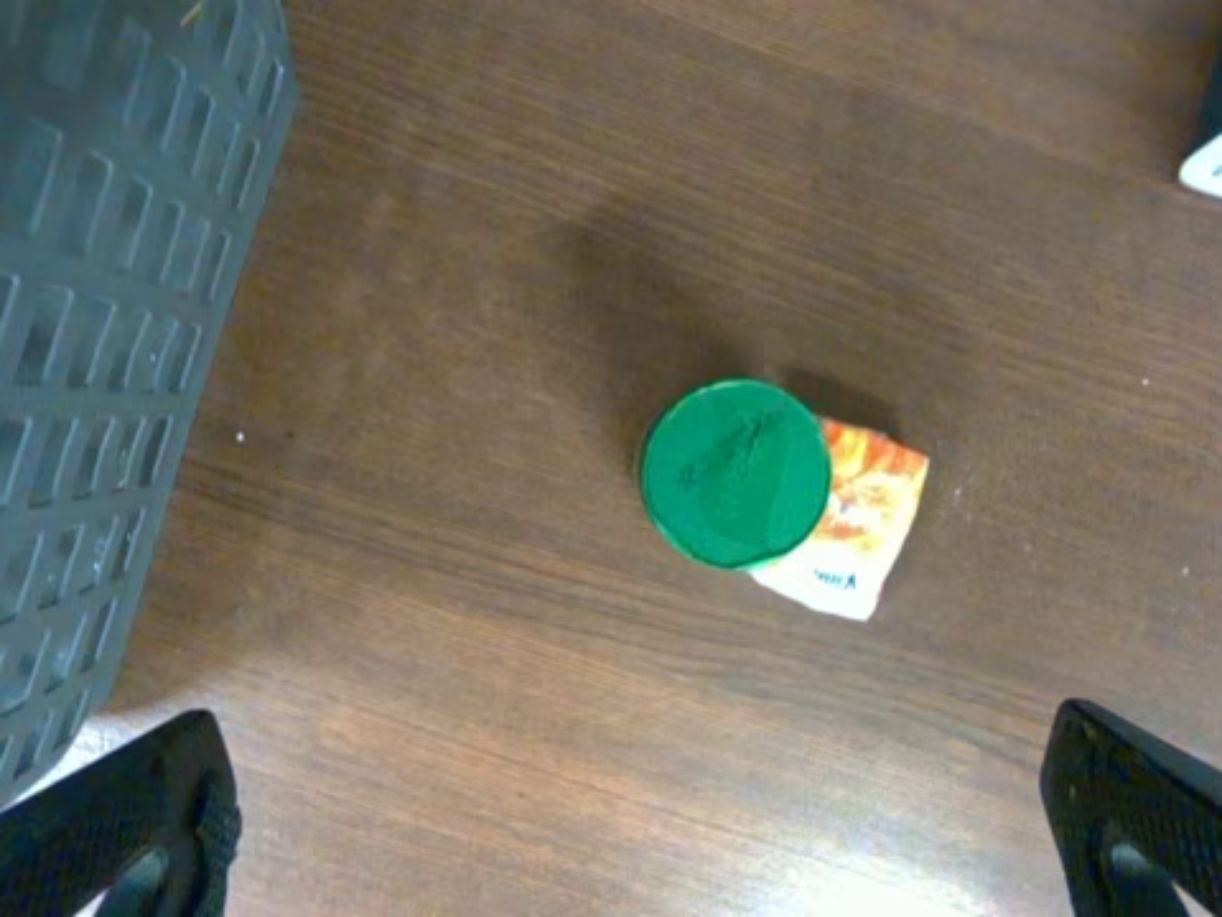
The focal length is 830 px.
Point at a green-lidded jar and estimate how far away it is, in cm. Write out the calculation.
Pixel: (734, 457)
Edge pixels: (670, 541), (804, 407)
Apparent size = √((804 - 670)² + (541 - 407)²) = 190 px
Real size ≈ 6.5 cm
Depth = focal length × real size / apparent size = 830 × 6.5 / 190 = 28.4 cm
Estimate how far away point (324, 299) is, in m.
0.360
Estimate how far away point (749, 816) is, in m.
0.370
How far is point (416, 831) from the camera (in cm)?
36.4
